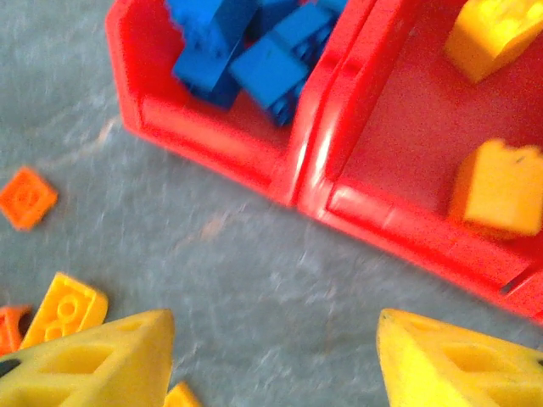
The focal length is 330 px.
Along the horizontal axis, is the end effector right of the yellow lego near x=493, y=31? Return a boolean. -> false
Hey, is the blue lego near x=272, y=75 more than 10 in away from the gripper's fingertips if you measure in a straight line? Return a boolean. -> false
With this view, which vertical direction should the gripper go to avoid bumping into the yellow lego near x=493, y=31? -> down
